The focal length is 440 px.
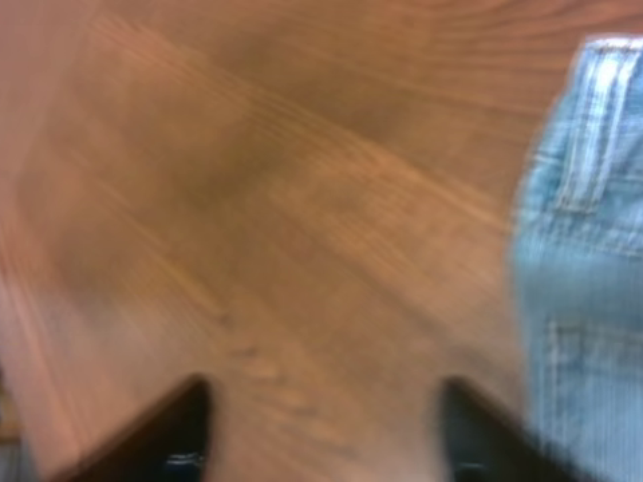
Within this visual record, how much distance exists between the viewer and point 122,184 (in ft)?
1.458

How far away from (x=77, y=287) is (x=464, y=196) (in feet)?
1.312

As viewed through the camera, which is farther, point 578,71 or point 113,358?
point 113,358

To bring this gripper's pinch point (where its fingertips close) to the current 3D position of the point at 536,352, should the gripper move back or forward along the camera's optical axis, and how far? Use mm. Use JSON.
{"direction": "forward", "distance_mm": 116}

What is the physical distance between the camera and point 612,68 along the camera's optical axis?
0.215 metres

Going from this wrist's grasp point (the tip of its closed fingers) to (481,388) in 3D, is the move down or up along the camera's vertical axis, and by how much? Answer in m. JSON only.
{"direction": "down", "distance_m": 0.041}

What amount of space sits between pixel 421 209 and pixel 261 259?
124mm

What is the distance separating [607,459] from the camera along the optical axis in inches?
7.37

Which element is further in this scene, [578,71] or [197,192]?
[197,192]

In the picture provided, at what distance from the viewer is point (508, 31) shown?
251 mm

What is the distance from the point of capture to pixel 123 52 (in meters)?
0.500

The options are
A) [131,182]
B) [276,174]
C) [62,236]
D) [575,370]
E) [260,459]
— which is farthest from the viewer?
[62,236]

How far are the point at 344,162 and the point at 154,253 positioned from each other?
0.202 m

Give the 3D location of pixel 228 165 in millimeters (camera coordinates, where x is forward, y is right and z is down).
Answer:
(361, -77, -63)

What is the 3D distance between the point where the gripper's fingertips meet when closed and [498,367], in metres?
0.156

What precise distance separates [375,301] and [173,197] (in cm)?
22.5

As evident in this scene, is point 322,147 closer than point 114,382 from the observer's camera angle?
Yes

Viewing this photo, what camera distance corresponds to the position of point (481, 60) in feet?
0.842

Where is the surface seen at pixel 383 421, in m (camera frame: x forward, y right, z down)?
(0.246, 0.035, 0.102)

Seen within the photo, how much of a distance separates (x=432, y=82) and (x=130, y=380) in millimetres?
338

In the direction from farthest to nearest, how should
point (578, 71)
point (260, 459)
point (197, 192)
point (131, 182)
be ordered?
point (131, 182)
point (197, 192)
point (260, 459)
point (578, 71)

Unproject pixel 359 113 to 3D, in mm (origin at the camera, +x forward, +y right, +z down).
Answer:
(298, 26, -88)

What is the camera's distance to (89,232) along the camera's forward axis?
1.515 ft

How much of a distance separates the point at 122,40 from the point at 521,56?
1.498 feet

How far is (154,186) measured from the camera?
1.353ft

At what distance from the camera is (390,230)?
0.877ft

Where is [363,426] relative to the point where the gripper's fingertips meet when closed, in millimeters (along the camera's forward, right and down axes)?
(157, 24, 73)
